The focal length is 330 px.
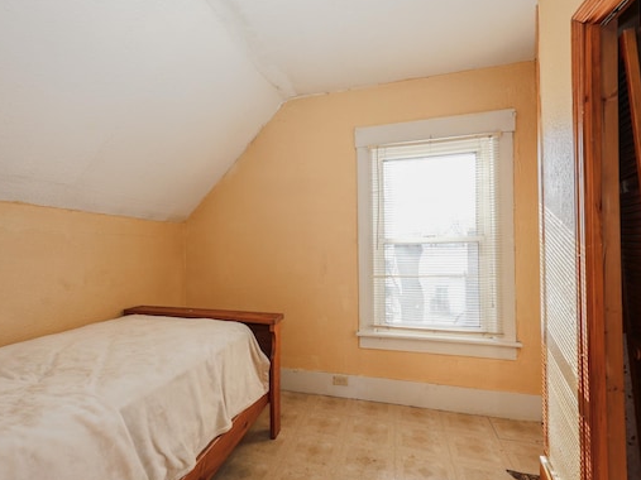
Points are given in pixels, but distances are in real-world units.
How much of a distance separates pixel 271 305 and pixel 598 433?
2039mm

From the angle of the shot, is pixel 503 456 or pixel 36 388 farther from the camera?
pixel 503 456

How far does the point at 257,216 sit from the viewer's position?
276cm

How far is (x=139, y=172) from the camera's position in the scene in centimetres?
207

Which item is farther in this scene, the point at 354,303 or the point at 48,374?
the point at 354,303

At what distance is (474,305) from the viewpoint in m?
2.42

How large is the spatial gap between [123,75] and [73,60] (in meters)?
0.23

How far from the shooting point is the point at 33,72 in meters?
1.23

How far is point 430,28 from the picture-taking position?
201 centimetres

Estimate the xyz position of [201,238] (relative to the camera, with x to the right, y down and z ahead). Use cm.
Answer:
(-110, -1, 289)

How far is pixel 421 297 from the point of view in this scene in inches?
98.1

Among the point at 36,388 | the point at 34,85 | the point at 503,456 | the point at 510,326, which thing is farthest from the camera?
the point at 510,326

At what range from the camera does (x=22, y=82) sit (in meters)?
1.22

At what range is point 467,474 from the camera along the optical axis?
1.73 m

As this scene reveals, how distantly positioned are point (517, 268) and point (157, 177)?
2.56m

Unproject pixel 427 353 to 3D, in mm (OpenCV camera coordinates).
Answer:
(761, 829, 2446)

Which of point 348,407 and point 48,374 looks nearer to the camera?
point 48,374

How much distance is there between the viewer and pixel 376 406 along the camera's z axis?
2429 mm

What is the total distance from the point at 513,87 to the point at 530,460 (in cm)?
229

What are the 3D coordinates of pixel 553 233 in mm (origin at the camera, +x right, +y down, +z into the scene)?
(987, -24, 1528)

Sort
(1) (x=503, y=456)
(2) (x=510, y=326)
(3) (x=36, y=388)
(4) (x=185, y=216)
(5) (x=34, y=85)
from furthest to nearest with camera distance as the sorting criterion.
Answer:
(4) (x=185, y=216) > (2) (x=510, y=326) > (1) (x=503, y=456) > (5) (x=34, y=85) > (3) (x=36, y=388)

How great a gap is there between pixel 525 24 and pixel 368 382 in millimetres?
2487

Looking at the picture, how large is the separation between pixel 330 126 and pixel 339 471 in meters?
2.32
